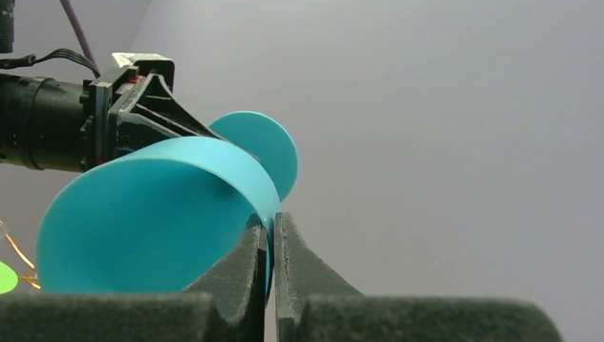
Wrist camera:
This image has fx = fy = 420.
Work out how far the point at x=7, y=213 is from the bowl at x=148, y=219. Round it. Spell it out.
thirty-two inches
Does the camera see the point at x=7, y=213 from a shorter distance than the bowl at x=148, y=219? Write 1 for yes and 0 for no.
0
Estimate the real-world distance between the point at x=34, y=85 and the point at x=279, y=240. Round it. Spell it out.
eight inches
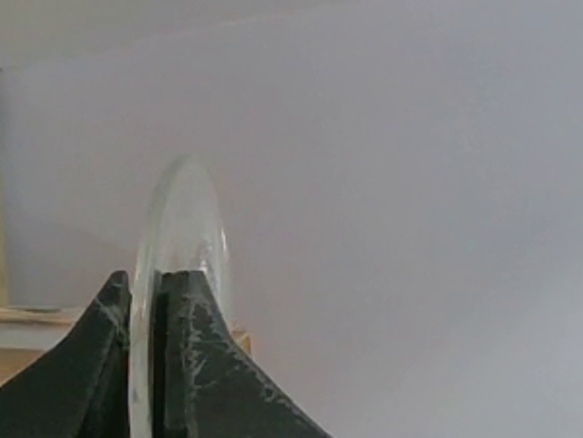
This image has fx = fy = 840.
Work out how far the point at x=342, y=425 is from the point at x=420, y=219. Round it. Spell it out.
nine inches
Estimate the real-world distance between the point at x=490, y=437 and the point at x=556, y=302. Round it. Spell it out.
six inches
